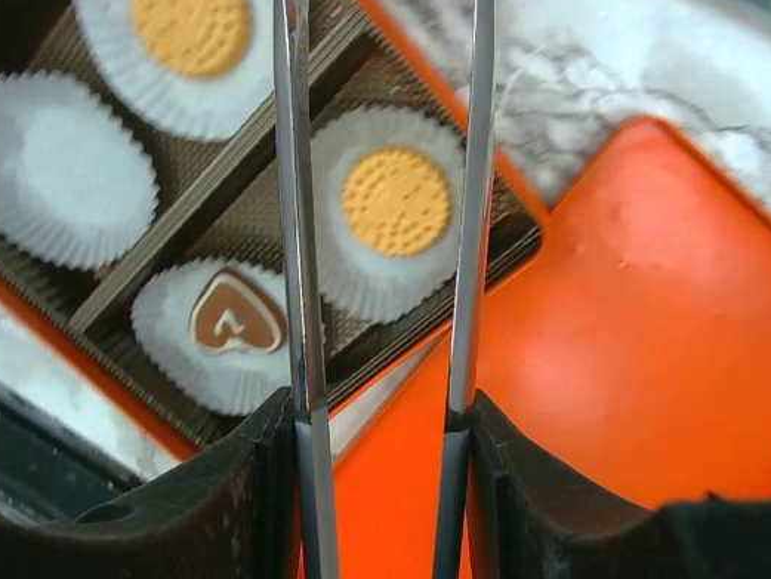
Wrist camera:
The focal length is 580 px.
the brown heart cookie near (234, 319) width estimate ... 1.7 inches
